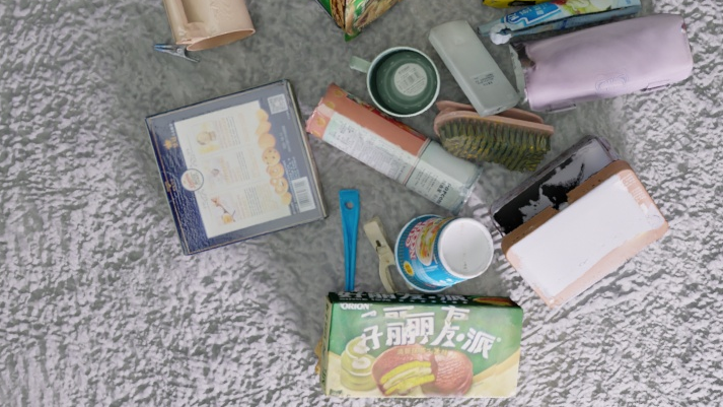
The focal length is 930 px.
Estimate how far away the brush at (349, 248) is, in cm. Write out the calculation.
Opposite edges: (348, 188), (320, 374)
Physical size across the line of sight ~ 23.6 cm
Size in the image = sqrt((348 - 320)**2 + (374 - 188)**2) = 188 px
Distance = focal length * physical size / size in the image = 930 * 23.6 / 188 = 116.7 cm
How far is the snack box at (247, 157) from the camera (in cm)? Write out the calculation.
Opposite edges: (163, 187), (309, 147)
Physical size across the line of sight ~ 18.8 cm
Size in the image = sqrt((309 - 163)**2 + (187 - 147)**2) = 151 px
Distance = focal length * physical size / size in the image = 930 * 18.8 / 151 = 115.8 cm
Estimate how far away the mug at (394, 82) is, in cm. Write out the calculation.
Opposite edges: (349, 67), (437, 67)
Physical size across the line of sight ~ 10.5 cm
Size in the image = 437 - 349 = 88 px
Distance = focal length * physical size / size in the image = 930 * 10.5 / 88 = 111.0 cm
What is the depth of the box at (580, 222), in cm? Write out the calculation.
Opposite edges: (511, 265), (637, 175)
Physical size across the line of sight ~ 18.5 cm
Size in the image = sqrt((637 - 511)**2 + (265 - 175)**2) = 155 px
Distance = focal length * physical size / size in the image = 930 * 18.5 / 155 = 111.0 cm
